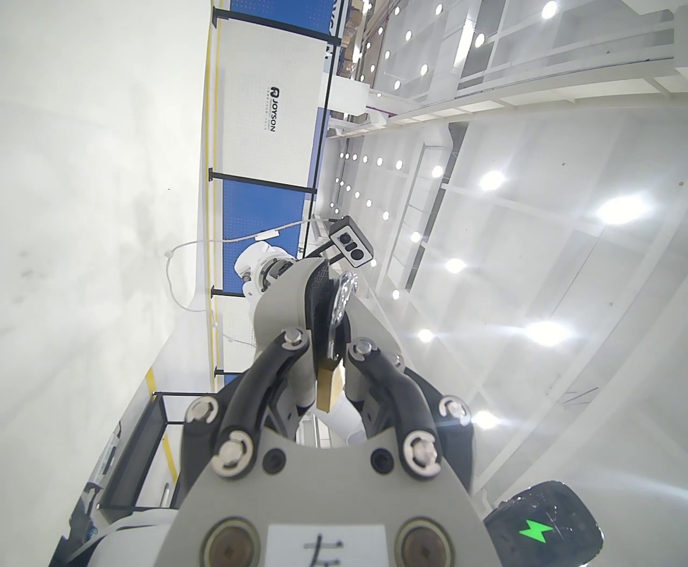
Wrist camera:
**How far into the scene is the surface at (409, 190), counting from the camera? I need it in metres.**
10.14 m

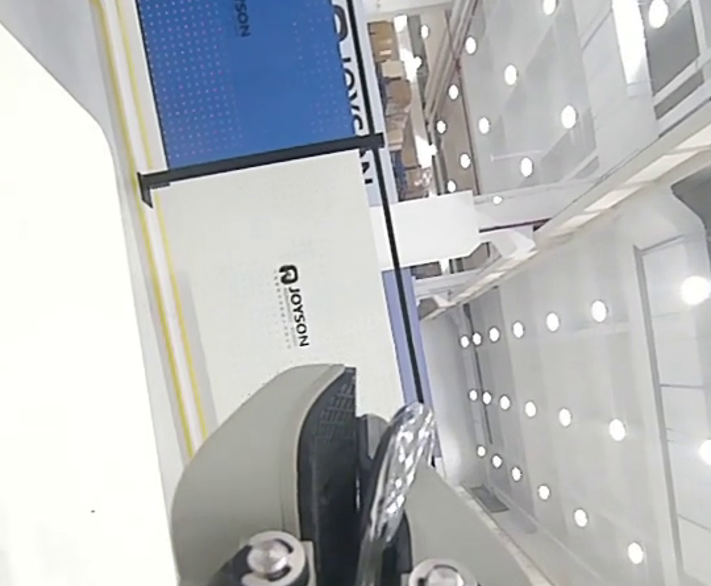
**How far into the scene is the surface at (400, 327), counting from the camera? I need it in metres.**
3.04 m

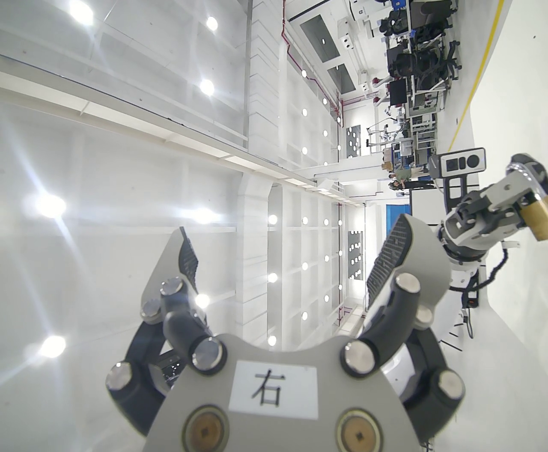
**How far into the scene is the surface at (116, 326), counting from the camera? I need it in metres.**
2.34 m

